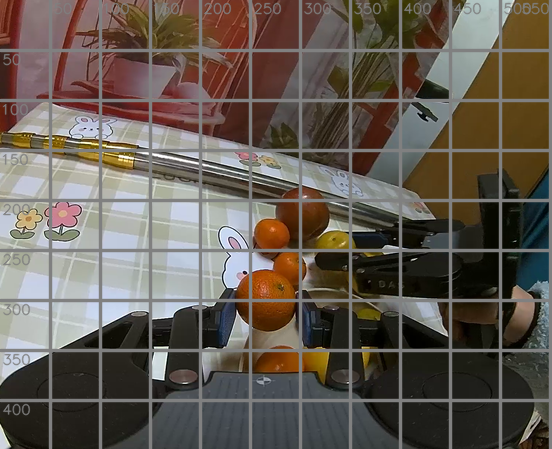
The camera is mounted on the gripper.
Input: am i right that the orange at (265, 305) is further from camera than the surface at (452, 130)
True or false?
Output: false
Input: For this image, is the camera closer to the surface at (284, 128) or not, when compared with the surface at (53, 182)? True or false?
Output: false
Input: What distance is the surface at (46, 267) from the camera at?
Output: 16.9 cm
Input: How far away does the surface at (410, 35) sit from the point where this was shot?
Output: 53.6 cm
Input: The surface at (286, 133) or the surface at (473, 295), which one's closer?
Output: the surface at (473, 295)
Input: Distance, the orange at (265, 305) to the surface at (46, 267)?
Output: 19.1 cm
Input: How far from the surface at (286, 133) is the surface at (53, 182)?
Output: 57.0 cm
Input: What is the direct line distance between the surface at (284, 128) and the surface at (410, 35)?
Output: 45.0 cm
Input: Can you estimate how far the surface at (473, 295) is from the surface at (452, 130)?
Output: 60.3 cm
